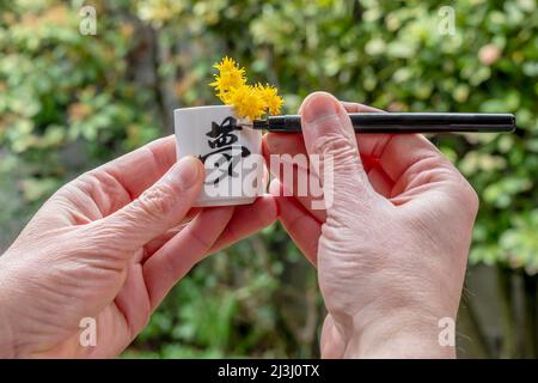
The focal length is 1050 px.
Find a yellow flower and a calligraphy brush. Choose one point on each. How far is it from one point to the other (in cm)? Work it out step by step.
Yellow flower: pixel (244, 92), depth ~ 51.0 cm
Calligraphy brush: pixel (401, 122), depth ~ 51.7 cm
Gap in the image plane ~ 7.8 cm
Depth gap = 51.7 - 51.0 = 0.7 cm
Straight-line distance = sqrt(gap in the image plane**2 + depth gap**2) = sqrt(7.8**2 + 0.7**2) = 7.8 cm
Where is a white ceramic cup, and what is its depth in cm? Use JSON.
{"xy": [221, 153], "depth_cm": 51.1}
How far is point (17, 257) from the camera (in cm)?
50.6
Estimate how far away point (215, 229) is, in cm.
56.1
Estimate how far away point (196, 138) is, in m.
0.51
